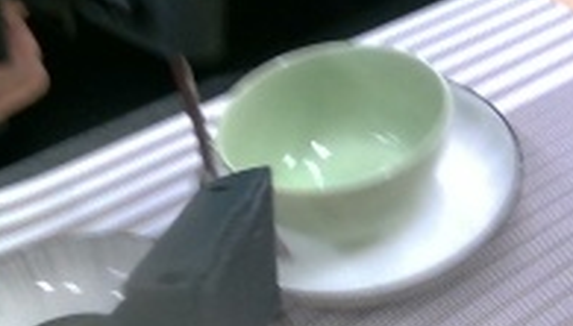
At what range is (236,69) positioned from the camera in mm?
1527

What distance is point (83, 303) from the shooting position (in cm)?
34.8

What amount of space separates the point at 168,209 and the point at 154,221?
11 millimetres

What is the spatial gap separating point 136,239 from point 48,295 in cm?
5.4

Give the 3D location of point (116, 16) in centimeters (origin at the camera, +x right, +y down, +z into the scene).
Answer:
(-4.6, -4.1, 18.8)

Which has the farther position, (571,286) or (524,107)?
(524,107)

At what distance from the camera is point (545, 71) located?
1.418ft

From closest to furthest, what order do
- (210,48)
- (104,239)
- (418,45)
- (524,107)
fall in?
(210,48) < (104,239) < (524,107) < (418,45)

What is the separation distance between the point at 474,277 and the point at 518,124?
0.127 metres

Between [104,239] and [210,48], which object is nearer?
[210,48]

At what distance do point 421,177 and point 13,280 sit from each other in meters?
0.214

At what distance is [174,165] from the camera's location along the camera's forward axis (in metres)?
0.449

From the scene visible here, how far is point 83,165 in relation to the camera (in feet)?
1.549

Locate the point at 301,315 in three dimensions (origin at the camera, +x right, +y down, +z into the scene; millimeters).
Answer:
(9, 78, 328)

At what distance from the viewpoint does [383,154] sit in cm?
38.3

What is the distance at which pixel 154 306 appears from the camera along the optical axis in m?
0.067

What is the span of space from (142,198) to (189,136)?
6.3 centimetres

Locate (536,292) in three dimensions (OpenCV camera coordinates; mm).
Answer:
(124, 64, 301)

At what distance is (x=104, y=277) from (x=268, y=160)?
105 millimetres

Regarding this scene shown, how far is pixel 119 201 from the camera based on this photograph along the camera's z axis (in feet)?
1.421

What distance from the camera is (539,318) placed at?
29.0 centimetres

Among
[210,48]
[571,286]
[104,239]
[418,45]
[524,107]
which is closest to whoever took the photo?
[210,48]
